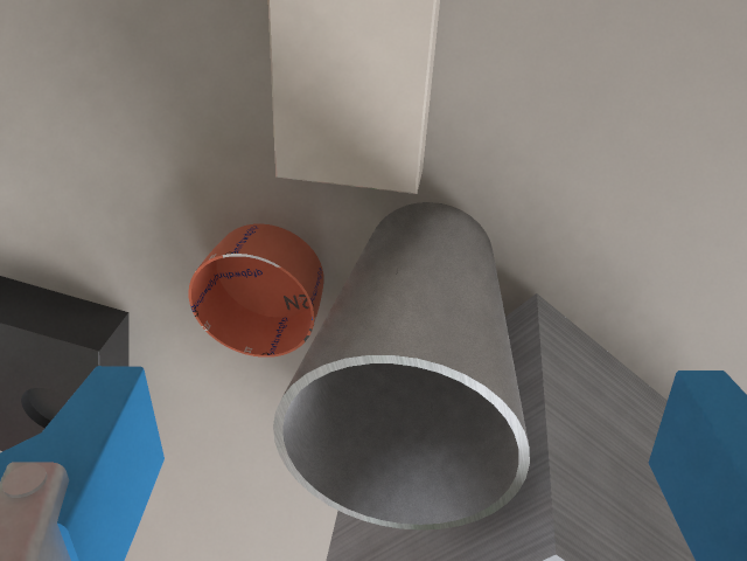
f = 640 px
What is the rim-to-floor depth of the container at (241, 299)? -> 25 mm.
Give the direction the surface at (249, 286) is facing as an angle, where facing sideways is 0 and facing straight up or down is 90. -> 90°.
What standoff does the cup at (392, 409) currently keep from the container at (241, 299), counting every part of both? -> 17 mm.
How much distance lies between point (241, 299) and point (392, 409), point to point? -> 101 mm.
